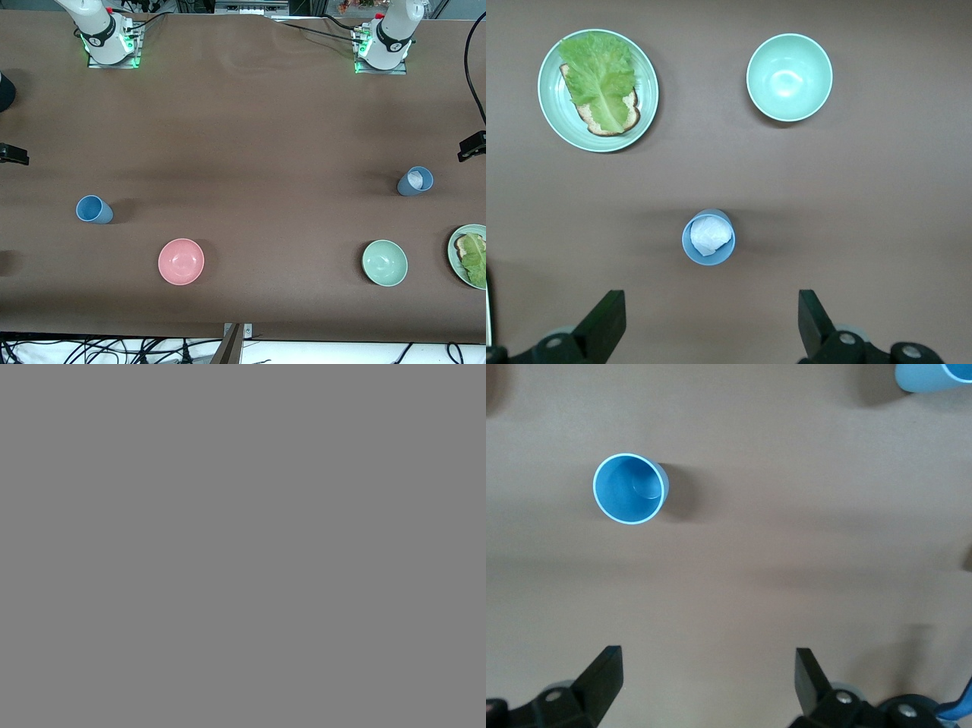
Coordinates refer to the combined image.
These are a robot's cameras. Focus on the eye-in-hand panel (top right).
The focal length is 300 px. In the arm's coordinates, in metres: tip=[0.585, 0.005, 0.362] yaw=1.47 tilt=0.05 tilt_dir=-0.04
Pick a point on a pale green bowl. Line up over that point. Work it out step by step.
Pale green bowl: at (789, 76)
Spot straight below the gripper: (724, 190)
Offset right in the image ≈ 0.116 m
Offset up in the image ≈ 0.197 m
Image right, in the arm's axes = (cos(yaw), sin(yaw)) = (cos(1.47), sin(1.47)) = (0.101, 0.995)
Image up, in the arm's axes = (-sin(yaw), cos(yaw)) = (-0.995, 0.101)
Move = offset right · image right + offset up · image up = 0.116 · (0.101, 0.995) + 0.197 · (-0.995, 0.101) = (-0.184, 0.135) m
New position = tip + move = (0.585, 0.005) + (-0.184, 0.135) = (0.401, 0.140) m
Distance to move = √((-0.184)² + 0.135²) = 0.228 m
Lined up before moving (within 0.02 m)? 0.228 ≥ 0.02, so no
